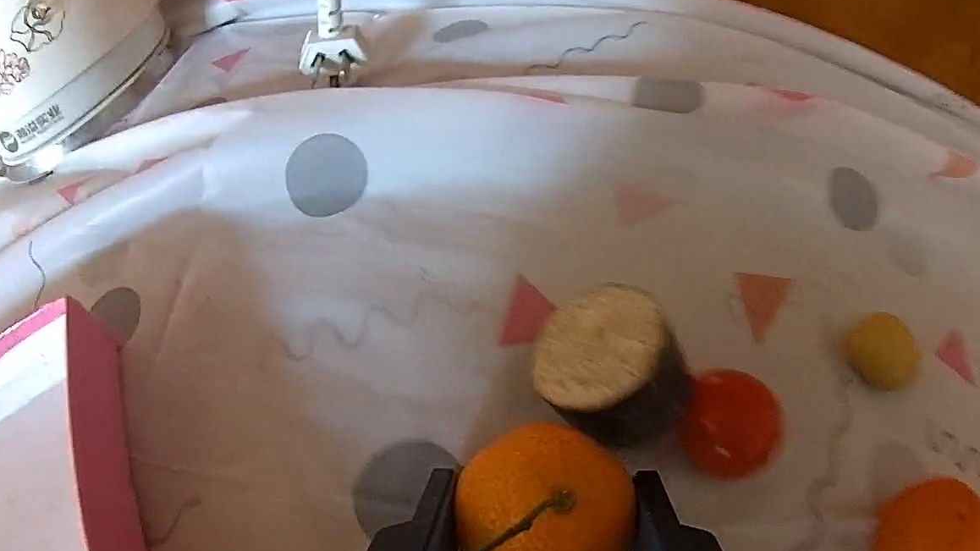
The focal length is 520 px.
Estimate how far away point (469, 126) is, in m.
0.173
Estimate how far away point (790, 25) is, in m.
0.250
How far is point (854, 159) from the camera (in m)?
0.197
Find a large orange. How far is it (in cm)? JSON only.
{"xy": [544, 526], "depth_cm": 9.3}
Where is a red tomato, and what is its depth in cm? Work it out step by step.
Position in the image: (730, 424)
Opposite edges: (718, 479), (746, 373)
Apparent size = sqrt((746 - 718)**2 + (479 - 373)**2) = 110 px
Actual size ~ 2.9 cm
Depth = focal length * actual size / apparent size = 520 * 2.9 / 110 = 13.7 cm
